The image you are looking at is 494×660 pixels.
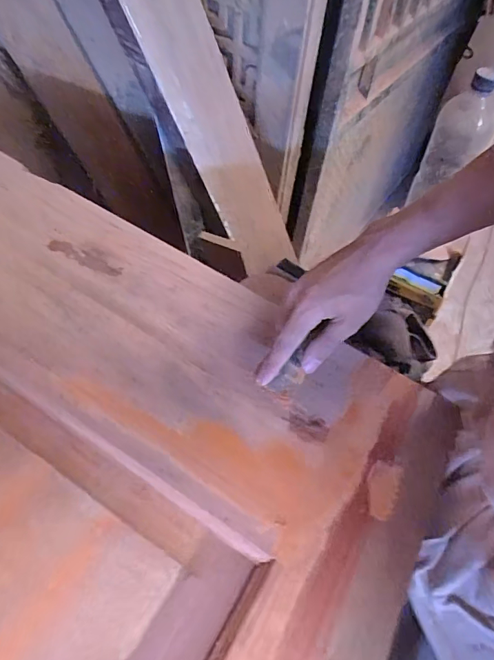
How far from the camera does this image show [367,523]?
15.47 inches

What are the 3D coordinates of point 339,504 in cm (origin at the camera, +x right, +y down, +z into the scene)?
(8.1, 14.5, 39.8)

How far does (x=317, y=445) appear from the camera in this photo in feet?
1.394

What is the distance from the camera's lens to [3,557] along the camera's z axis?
0.381 metres

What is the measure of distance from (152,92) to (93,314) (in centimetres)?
39.2

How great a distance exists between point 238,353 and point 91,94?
0.720m

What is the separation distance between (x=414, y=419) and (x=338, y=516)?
124mm

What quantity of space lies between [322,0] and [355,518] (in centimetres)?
78.0

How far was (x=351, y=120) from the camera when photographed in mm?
965

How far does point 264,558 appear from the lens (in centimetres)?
38.1

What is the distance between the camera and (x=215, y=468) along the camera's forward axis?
41.4 centimetres

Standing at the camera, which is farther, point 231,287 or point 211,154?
point 211,154

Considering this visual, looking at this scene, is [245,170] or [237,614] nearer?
[237,614]

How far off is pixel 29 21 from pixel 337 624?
3.479 ft

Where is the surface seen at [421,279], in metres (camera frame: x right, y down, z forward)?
(0.234, -0.069, 0.571)

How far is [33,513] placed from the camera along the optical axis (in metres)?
0.398

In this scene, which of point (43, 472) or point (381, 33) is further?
point (381, 33)

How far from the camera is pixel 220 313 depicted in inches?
19.51

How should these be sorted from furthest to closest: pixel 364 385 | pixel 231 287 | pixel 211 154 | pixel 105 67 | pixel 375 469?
pixel 105 67, pixel 211 154, pixel 231 287, pixel 364 385, pixel 375 469

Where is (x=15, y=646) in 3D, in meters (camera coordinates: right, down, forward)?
(-0.155, 0.212, 0.358)

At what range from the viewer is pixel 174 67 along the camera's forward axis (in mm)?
647

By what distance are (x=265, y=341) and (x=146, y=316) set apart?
12.9 cm

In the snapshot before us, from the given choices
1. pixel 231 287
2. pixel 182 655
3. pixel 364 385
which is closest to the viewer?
pixel 182 655
